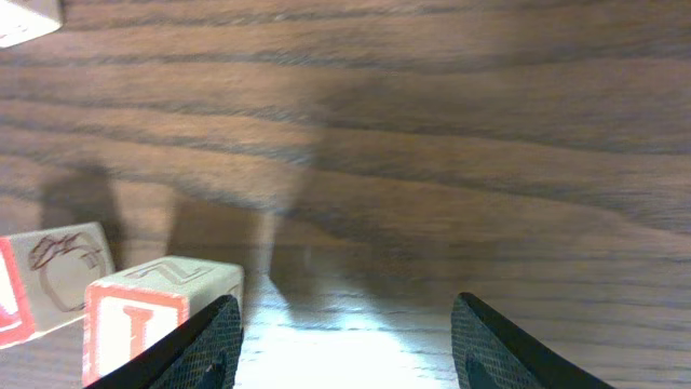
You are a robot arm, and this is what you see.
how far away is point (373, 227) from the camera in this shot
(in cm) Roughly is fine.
It's 11 centimeters away.

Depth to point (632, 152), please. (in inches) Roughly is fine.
That's 4 inches.

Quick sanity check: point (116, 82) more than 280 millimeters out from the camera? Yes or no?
no

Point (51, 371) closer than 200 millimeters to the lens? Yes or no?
yes

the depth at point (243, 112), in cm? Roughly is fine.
Roughly 11 centimeters.

